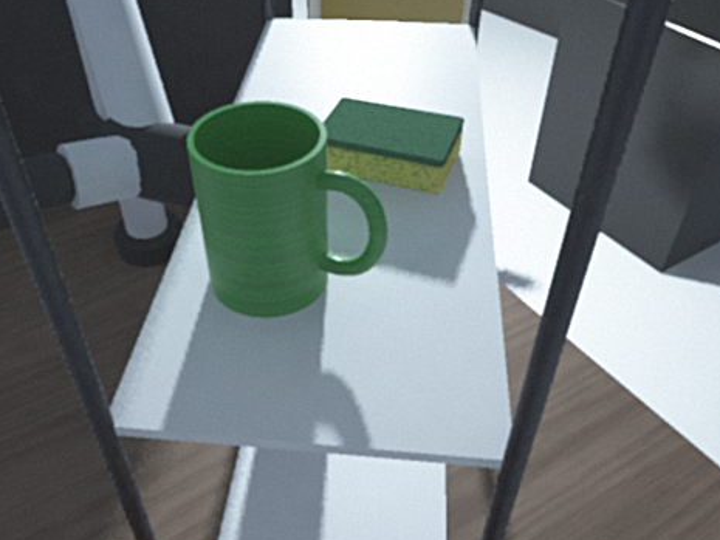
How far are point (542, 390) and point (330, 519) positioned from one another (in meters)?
0.398

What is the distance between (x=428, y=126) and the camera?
502 millimetres

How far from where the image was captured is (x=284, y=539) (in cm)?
62.1

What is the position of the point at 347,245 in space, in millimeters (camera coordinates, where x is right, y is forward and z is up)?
(-8, 449, 15)

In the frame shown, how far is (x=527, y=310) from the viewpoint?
84.9cm

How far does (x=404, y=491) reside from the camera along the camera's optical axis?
65.9 cm

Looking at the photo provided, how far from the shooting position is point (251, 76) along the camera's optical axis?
614 millimetres

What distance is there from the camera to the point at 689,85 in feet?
6.361

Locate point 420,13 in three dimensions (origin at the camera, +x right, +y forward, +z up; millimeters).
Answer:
(148, 1820, 637)

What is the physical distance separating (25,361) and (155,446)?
198 millimetres

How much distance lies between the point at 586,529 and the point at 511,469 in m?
0.366

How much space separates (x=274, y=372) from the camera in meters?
0.371

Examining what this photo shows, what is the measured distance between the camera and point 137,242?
87.4 centimetres

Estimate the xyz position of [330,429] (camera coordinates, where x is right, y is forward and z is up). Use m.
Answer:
(-0.014, 0.345, -0.077)

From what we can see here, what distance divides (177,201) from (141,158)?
43 mm

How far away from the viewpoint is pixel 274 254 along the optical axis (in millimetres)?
371

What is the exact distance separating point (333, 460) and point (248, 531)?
0.343 ft
